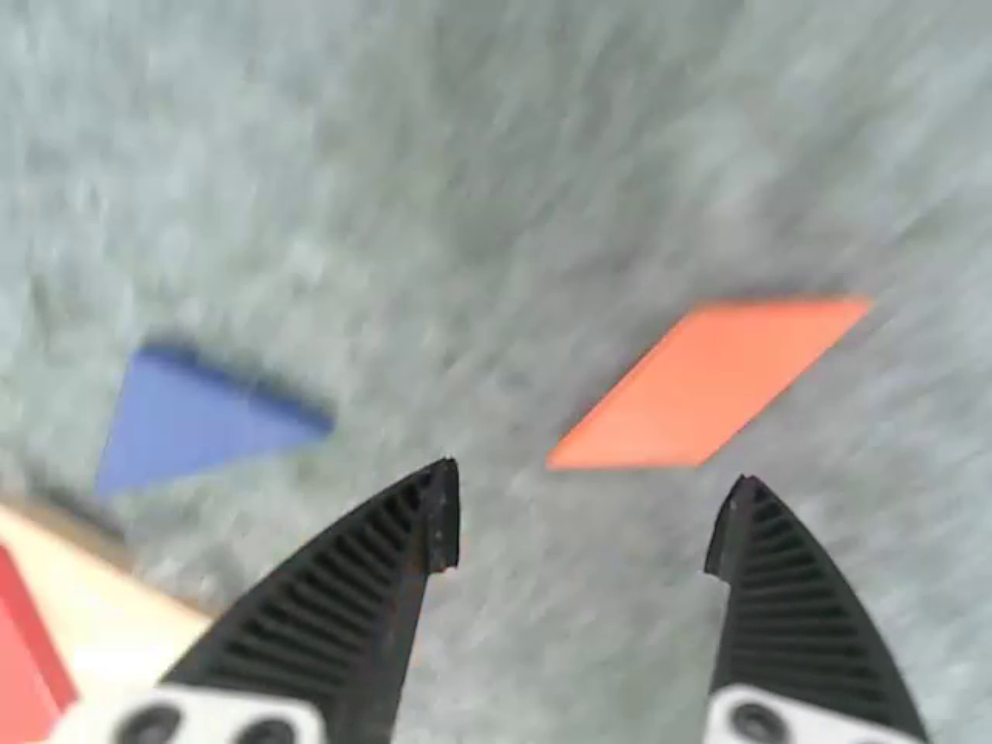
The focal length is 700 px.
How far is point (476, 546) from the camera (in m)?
0.18
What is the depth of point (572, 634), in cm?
18.2
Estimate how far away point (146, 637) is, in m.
0.20
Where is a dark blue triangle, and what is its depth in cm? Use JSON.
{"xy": [194, 420], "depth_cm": 16.6}
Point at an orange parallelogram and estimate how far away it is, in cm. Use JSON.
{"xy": [712, 380], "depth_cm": 15.3}
